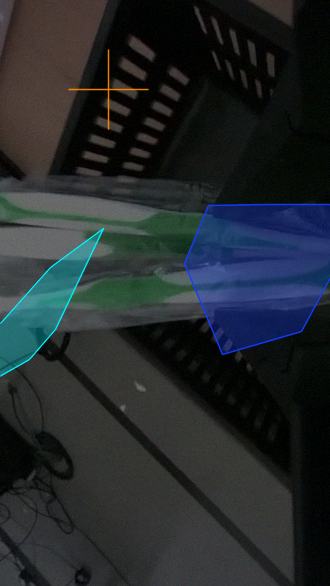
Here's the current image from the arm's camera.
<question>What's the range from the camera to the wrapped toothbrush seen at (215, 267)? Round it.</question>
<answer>11 cm</answer>
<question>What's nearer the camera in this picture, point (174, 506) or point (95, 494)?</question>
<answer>point (174, 506)</answer>
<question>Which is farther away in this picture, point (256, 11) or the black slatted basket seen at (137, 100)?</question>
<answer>the black slatted basket seen at (137, 100)</answer>
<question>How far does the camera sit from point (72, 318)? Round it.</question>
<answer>12 cm</answer>
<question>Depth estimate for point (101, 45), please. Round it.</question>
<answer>10 cm</answer>
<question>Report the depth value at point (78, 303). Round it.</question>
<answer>12 cm</answer>
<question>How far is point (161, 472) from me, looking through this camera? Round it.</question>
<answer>142 cm</answer>
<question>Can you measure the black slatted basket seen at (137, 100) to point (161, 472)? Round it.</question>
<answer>158 cm</answer>
